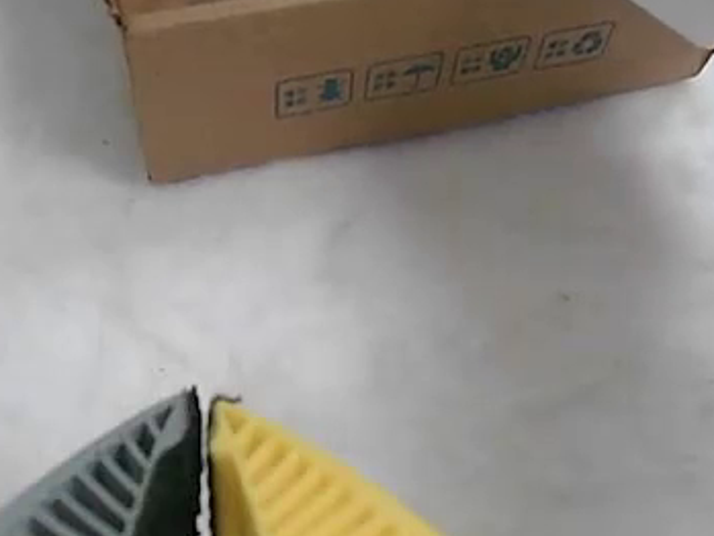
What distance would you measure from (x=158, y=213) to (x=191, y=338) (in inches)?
1.58

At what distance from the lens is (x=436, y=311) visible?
0.230m

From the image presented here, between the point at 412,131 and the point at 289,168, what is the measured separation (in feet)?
0.119

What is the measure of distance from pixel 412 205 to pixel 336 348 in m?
0.047

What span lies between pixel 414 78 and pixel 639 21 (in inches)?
2.36

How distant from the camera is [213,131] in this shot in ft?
0.776

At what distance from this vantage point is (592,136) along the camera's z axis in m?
0.262

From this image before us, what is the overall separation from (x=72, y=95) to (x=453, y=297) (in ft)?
0.420

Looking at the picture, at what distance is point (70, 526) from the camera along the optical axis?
0.101m

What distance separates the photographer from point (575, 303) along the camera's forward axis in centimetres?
23.3

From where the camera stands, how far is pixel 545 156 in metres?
0.257

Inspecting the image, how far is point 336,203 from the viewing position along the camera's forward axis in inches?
9.67

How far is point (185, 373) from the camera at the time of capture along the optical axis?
217 mm

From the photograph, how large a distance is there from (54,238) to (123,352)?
0.042m

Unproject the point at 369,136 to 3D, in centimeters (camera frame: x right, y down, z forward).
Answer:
(0.3, -3.7, 25.6)

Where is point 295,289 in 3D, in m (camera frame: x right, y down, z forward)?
(-0.015, 0.005, 0.230)

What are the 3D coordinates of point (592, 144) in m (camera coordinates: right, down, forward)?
(0.064, -0.034, 0.260)

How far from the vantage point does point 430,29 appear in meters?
0.227
